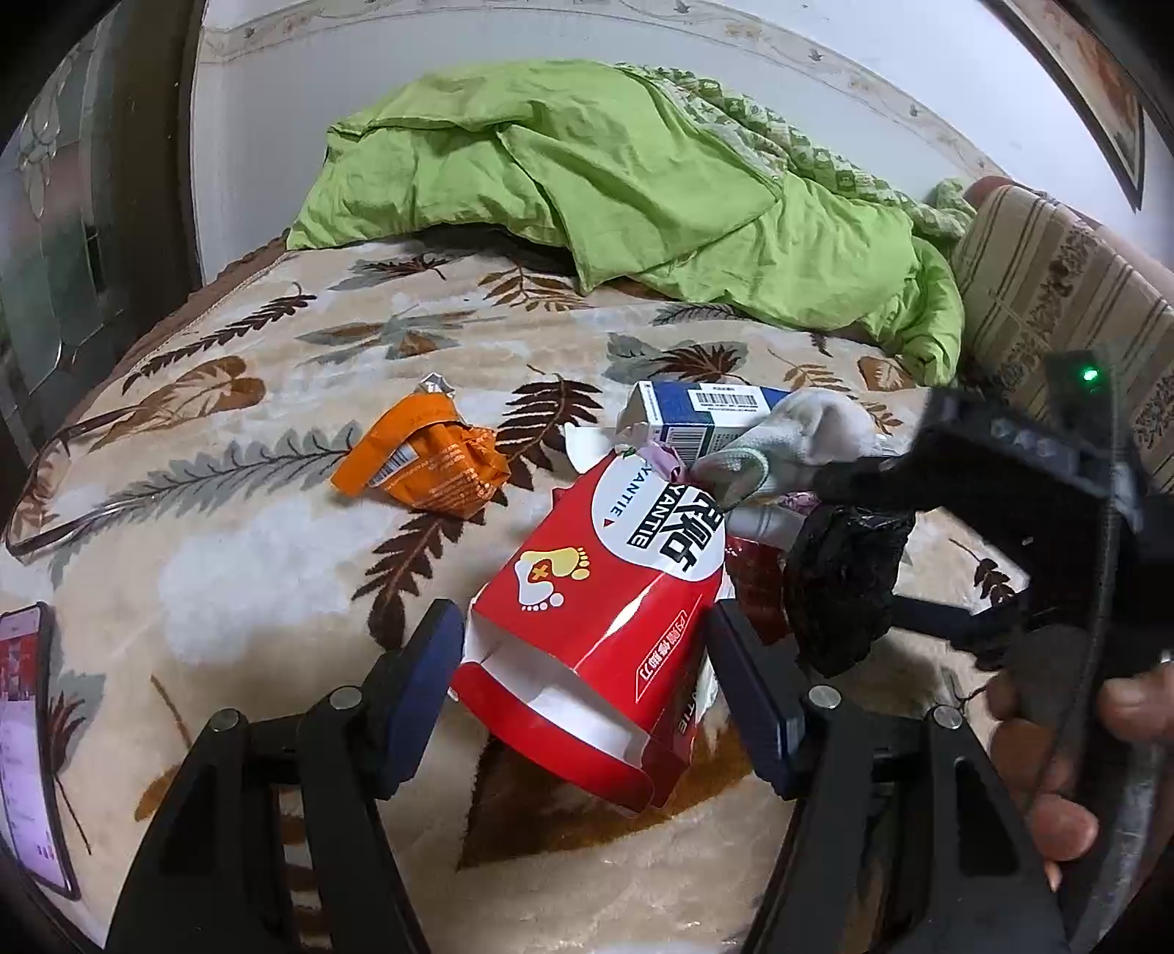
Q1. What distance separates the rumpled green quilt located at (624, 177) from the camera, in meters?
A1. 0.423 m

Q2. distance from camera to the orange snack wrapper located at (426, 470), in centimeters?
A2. 19.7 cm

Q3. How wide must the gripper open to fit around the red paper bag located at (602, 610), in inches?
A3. 2.4 in

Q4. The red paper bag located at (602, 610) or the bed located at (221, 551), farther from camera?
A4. The bed

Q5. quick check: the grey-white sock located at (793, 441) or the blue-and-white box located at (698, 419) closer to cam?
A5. The grey-white sock

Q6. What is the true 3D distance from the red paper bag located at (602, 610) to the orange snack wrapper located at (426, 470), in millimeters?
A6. 126 mm

